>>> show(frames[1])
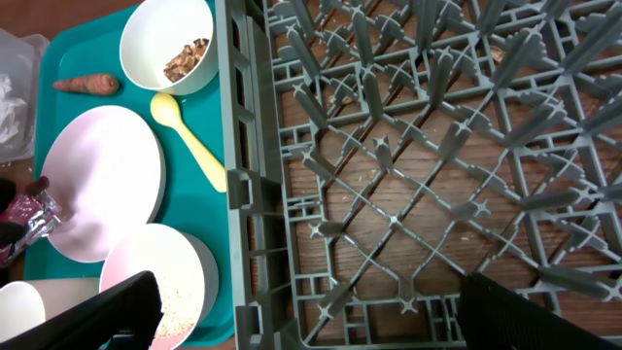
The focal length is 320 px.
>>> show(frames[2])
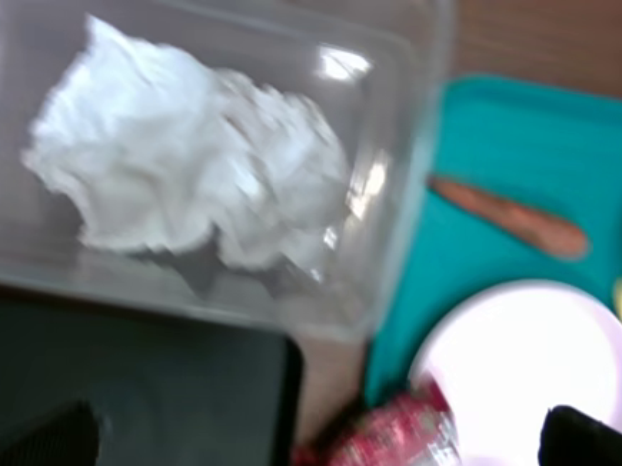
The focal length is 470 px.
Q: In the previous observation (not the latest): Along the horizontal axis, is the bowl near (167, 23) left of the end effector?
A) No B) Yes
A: B) Yes
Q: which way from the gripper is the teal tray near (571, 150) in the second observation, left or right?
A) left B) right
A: B) right
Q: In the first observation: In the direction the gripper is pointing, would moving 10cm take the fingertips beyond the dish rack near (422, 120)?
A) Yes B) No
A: B) No
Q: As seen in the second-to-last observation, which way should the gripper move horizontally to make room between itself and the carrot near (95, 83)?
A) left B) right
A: B) right
